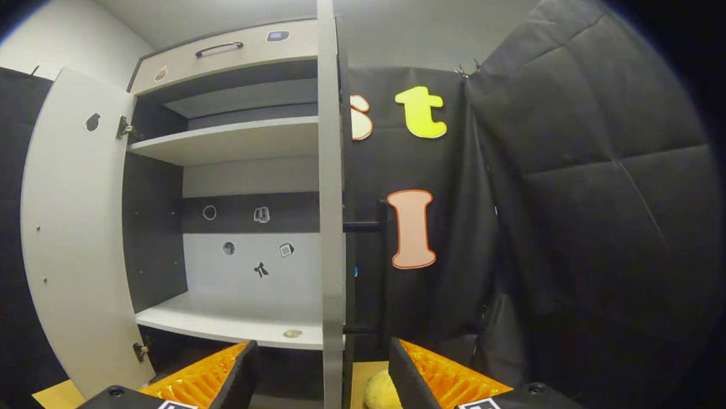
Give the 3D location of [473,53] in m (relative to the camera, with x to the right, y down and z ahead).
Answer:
(0.537, -0.795, 0.977)

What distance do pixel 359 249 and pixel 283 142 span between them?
0.450 metres

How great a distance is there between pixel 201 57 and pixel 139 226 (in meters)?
0.526

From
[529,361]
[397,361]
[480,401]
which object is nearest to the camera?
[480,401]

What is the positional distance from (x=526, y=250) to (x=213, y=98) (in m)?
1.044

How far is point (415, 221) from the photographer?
895mm

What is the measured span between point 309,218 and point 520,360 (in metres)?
0.881

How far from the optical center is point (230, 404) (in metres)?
0.068

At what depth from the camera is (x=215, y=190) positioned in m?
0.779

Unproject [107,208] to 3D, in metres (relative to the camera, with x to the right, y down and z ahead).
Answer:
(-0.561, -0.013, 0.390)

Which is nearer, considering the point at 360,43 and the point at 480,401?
the point at 480,401

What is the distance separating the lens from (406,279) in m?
0.873

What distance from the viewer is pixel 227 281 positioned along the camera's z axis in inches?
30.07

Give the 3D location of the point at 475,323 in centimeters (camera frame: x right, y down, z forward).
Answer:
(42.9, 46.9, 82.6)

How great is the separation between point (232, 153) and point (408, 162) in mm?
575

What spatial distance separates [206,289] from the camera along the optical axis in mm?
750

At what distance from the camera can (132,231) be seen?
487 millimetres

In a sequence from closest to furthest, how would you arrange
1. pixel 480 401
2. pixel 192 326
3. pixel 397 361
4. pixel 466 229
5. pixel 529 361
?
1. pixel 480 401
2. pixel 397 361
3. pixel 192 326
4. pixel 529 361
5. pixel 466 229

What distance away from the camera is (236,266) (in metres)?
0.773

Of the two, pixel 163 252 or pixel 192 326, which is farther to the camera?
pixel 163 252

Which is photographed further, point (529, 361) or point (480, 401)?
point (529, 361)

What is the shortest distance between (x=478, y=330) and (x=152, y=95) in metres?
1.337

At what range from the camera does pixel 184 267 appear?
2.418 feet
